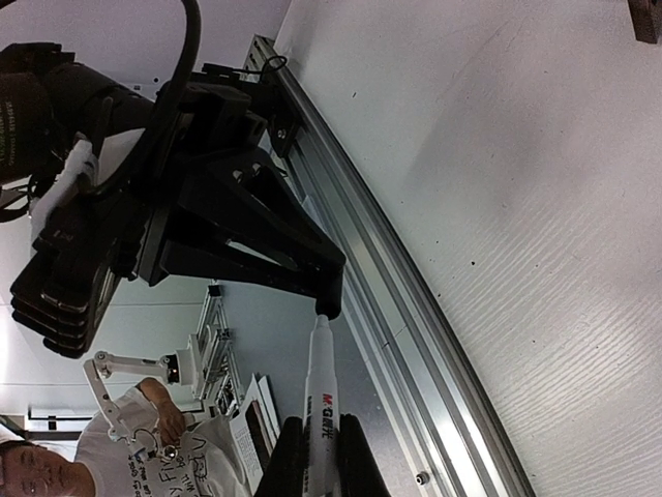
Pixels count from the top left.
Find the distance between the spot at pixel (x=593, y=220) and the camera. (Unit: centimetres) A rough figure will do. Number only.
16
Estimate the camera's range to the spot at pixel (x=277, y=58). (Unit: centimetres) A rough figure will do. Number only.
54
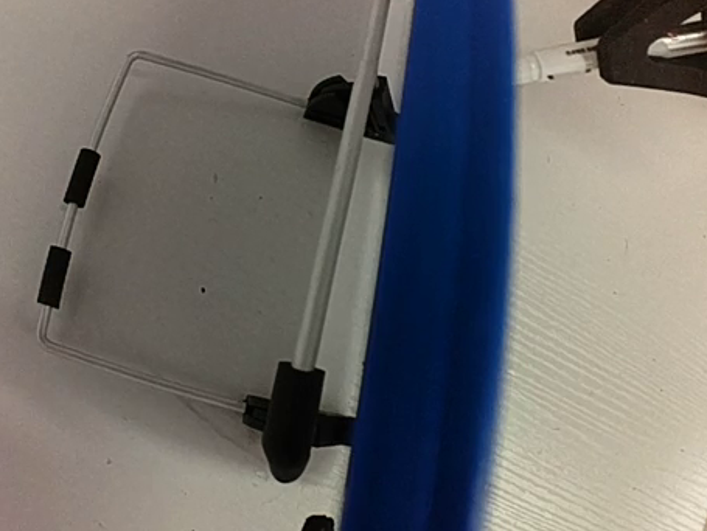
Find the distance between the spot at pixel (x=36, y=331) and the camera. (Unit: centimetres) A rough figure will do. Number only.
21
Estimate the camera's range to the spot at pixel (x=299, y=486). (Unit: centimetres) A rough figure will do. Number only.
22
